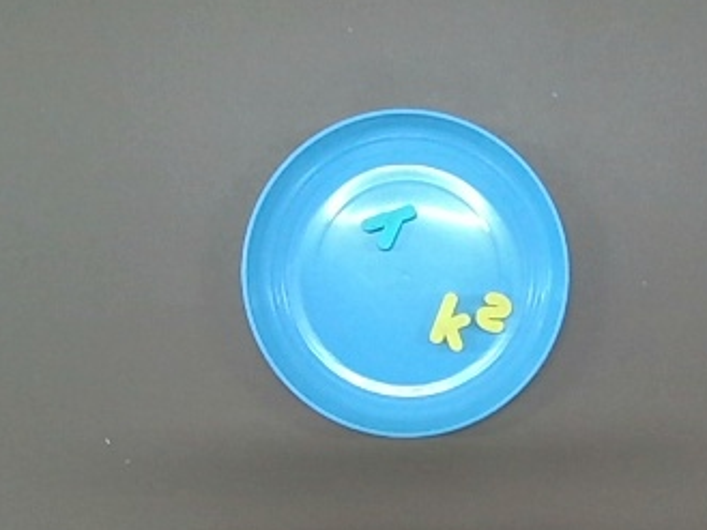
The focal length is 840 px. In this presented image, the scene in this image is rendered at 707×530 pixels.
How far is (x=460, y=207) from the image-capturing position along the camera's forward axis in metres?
0.520

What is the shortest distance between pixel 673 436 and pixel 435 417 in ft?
0.512

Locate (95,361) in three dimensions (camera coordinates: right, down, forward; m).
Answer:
(-0.165, 0.063, 0.549)

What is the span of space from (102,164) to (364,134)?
0.168 meters

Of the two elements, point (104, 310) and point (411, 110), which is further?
point (104, 310)

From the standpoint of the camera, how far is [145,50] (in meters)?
0.546

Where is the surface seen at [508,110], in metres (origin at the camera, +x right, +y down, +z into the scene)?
(0.097, -0.095, 0.524)

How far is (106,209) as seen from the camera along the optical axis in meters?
0.548

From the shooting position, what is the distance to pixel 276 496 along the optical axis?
1.762 feet

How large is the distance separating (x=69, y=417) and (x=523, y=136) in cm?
34.2

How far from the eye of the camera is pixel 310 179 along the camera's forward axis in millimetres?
523

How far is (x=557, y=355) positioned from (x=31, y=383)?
1.115 ft

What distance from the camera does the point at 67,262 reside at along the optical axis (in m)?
0.551

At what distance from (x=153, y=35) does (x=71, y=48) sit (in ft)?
0.170

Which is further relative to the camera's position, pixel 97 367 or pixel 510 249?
pixel 97 367

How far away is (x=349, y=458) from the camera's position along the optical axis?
1.747 feet

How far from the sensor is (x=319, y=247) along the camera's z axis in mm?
528

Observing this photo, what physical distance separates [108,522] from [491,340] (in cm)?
27.8

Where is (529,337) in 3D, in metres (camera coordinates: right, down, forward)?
(0.109, 0.045, 0.507)

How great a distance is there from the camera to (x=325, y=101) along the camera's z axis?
0.535 m

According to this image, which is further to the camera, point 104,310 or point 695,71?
point 104,310
